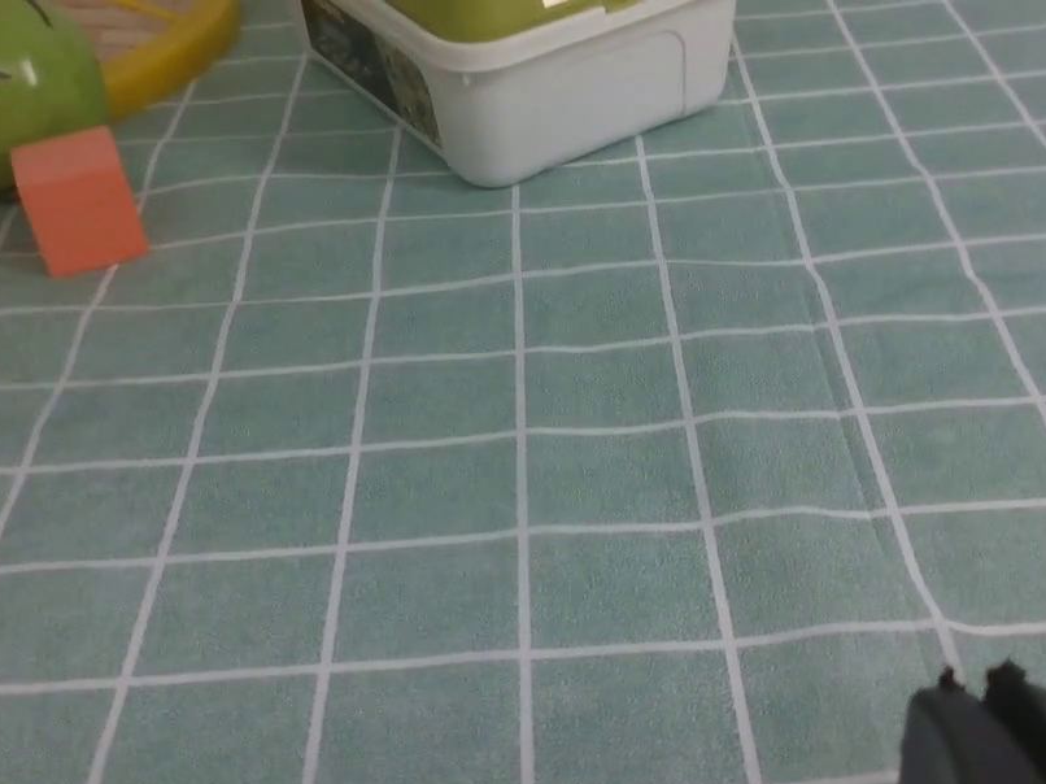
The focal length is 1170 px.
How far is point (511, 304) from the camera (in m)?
0.376
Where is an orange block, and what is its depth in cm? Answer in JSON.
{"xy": [70, 177], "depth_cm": 39.3}
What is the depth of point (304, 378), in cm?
36.0
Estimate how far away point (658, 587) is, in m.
0.283
